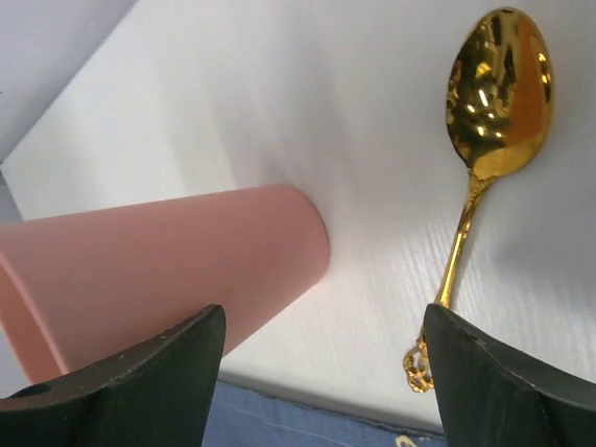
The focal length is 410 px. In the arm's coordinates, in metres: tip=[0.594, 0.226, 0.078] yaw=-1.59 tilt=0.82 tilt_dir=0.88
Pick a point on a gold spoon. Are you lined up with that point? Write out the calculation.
Gold spoon: pixel (499, 103)
Going straight down, the gripper lands at: (398, 265)
Gap right in the picture ~ 0.041 m
Gap up in the picture ~ 0.072 m
Picture right, in the arm's axes = (cos(yaw), sin(yaw)) = (cos(-1.59), sin(-1.59)) = (-0.019, -1.000)
Picture up, in the arm's axes = (-sin(yaw), cos(yaw)) = (1.000, -0.019)
Move = gap right * picture right + gap up * picture up = 0.041 * (-0.019, -1.000) + 0.072 * (1.000, -0.019) = (0.071, -0.042) m
New position = tip + move = (0.594, 0.226) + (0.071, -0.042) = (0.665, 0.184) m
Length of the move = sqrt(0.071**2 + (-0.042)**2) = 0.082 m
Lined up (within 0.02 m)? 0.082 >= 0.02, so no
